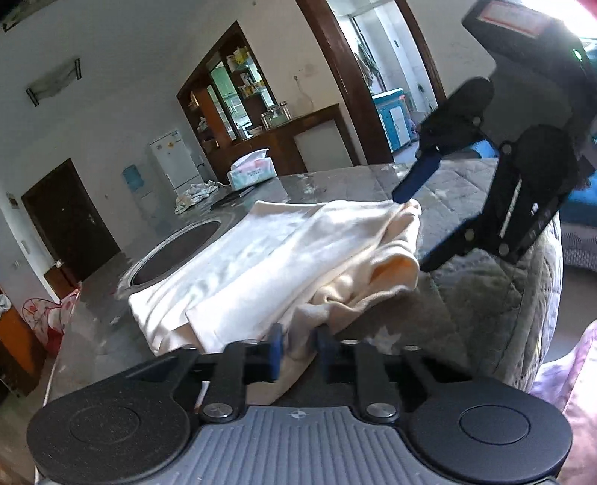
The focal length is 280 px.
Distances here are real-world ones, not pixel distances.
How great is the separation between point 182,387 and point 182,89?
4.90m

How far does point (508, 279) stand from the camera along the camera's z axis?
0.15 meters

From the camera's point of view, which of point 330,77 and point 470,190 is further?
point 330,77

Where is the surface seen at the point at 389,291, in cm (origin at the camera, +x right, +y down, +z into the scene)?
(5.9, 3.1, 17.0)

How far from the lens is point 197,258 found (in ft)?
1.32

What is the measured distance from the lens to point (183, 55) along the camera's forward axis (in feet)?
10.53

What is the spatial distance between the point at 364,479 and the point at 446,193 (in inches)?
12.22

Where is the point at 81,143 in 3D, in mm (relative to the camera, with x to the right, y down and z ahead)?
(-3346, -1620, 3156)

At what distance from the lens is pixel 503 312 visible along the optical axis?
0.423 feet

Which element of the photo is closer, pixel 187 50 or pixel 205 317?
pixel 205 317

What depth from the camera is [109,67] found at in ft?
8.62

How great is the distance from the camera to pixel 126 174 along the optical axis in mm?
3674

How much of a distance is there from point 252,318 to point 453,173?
0.31 m

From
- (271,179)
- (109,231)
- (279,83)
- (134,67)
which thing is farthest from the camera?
(109,231)

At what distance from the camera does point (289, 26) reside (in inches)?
74.80

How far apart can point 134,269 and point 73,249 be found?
13.835 feet

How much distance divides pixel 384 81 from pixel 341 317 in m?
4.05

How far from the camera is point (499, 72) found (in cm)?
13.4

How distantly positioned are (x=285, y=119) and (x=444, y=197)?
234.0cm

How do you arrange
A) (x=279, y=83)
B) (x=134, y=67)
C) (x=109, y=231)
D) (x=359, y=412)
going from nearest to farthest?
(x=359, y=412) → (x=279, y=83) → (x=134, y=67) → (x=109, y=231)

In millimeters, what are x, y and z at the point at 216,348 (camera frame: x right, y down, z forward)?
(-59, 75, 183)

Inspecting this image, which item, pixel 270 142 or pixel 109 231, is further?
pixel 109 231

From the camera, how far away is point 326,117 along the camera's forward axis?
2.10 m
